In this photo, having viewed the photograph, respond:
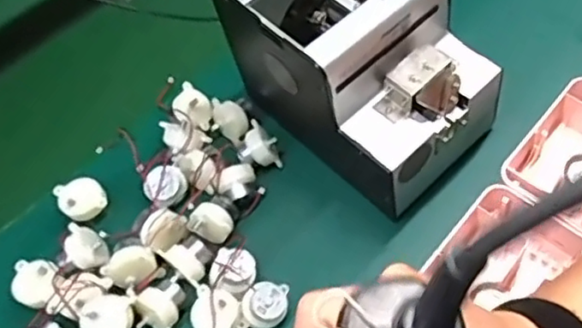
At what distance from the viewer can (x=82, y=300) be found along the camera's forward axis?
18.96 inches

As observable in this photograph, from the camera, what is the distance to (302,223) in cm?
51.2

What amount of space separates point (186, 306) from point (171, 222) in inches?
2.55

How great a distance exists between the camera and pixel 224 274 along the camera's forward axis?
470mm

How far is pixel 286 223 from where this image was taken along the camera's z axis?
0.515 meters

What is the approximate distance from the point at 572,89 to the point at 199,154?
30.5 centimetres

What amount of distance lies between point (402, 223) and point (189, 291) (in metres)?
0.167

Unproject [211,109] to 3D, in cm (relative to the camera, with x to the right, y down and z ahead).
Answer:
(-6.4, -4.8, 55.8)

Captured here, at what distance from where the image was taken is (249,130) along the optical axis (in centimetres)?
53.2

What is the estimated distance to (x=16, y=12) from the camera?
0.757 metres

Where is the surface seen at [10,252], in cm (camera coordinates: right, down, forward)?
(-21.9, 7.0, 56.2)

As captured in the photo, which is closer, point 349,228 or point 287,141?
point 349,228

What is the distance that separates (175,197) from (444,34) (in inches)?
9.80

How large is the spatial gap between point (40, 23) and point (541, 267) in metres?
0.601

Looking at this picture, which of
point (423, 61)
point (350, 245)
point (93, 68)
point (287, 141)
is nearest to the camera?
point (423, 61)

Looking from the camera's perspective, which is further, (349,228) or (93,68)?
(93,68)

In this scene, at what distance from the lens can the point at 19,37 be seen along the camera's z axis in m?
0.751

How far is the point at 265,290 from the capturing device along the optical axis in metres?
0.457

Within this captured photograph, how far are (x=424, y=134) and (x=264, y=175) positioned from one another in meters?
0.151

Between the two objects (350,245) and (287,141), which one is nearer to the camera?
(350,245)

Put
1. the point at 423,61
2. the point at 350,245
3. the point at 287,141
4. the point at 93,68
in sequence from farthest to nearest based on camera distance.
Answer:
the point at 93,68 > the point at 287,141 > the point at 350,245 > the point at 423,61

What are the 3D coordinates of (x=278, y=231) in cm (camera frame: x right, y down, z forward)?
(-0.7, 5.3, 51.4)

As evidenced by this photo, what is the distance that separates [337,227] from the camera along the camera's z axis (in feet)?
1.657
